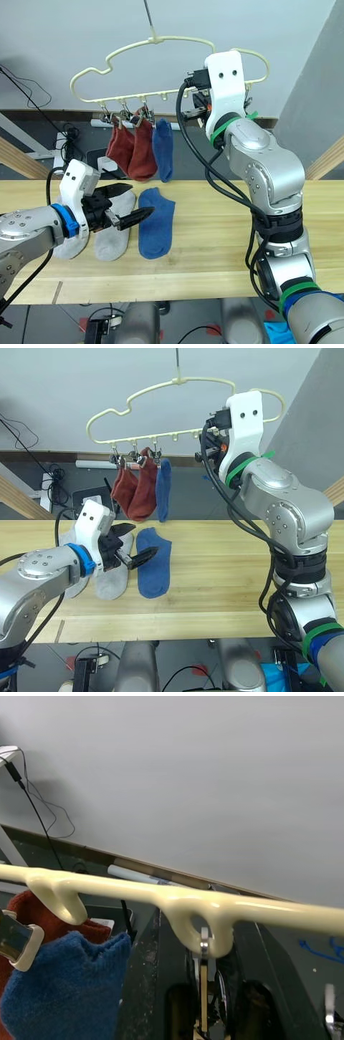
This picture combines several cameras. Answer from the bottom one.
1. How much distance separates the camera from the bare metal clip @ (x=203, y=963), in inches? Round it. Number only.
3
2. Give me the depth of the point at (x=131, y=897). (Unit: inches) Round it. Number only.
3
3. Depth to the point at (x=294, y=899), please. (Unit: inches) Round it. Number only.
38
4. Does the point at (x=173, y=878) appear closer to the camera than the point at (x=273, y=980) in this picture?
no
